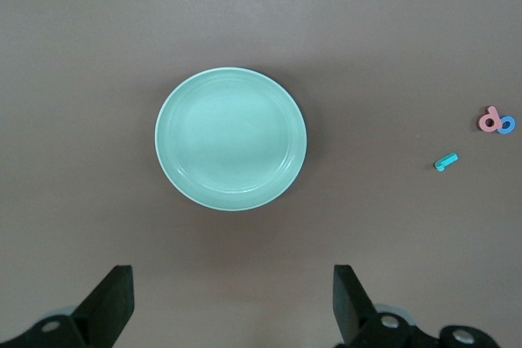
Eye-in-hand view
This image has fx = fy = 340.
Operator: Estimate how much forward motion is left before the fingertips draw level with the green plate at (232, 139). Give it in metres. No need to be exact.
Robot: About 0.30 metres.
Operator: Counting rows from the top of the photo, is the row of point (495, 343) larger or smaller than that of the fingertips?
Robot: Larger.
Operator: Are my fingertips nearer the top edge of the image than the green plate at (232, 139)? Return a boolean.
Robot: False.
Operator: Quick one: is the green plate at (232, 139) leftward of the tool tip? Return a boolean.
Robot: True
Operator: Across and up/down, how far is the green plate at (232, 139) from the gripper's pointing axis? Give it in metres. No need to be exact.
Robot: 0.02 metres to the left; 0.04 metres up.
